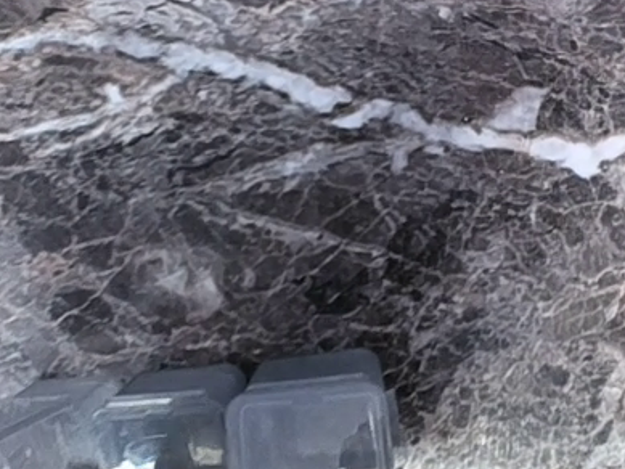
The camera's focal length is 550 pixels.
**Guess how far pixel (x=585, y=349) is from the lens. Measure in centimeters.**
Estimated at 11.0 cm.

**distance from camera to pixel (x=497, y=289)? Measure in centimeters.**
11.0 cm from the camera.

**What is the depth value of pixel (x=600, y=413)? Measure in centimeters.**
Depth: 11.2 cm.

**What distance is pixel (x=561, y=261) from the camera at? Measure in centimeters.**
It's 10.8 cm away.

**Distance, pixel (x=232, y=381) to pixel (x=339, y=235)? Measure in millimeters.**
Straight line: 37 mm.

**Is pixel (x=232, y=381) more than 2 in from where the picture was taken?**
Yes.

